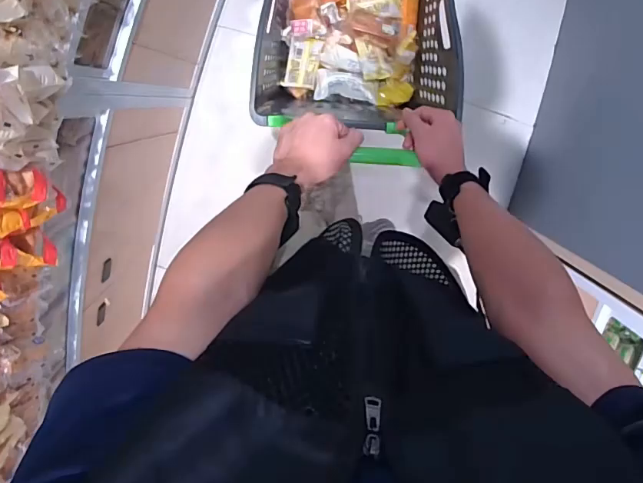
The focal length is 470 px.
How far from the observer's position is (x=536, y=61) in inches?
52.03

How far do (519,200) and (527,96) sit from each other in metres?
0.336

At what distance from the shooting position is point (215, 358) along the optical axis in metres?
0.279

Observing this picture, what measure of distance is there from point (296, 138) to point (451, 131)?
202mm

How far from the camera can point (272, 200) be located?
0.481 meters

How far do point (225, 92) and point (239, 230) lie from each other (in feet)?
3.288

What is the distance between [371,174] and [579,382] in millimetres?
1214

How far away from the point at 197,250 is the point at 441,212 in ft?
1.100

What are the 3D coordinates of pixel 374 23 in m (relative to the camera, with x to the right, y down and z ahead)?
(0.115, -0.490, 0.988)

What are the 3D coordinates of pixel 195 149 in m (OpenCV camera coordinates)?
(-0.385, -0.270, 1.383)

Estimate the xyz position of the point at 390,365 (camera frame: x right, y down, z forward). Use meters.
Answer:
(0.044, 0.082, 0.300)

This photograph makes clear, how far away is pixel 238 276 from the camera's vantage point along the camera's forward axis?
0.377m

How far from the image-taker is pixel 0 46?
15.74 inches

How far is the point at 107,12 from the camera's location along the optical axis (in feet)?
2.083

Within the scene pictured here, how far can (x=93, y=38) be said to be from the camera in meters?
0.635

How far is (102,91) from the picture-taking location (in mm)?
727

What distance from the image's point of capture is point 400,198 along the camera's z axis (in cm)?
148.4
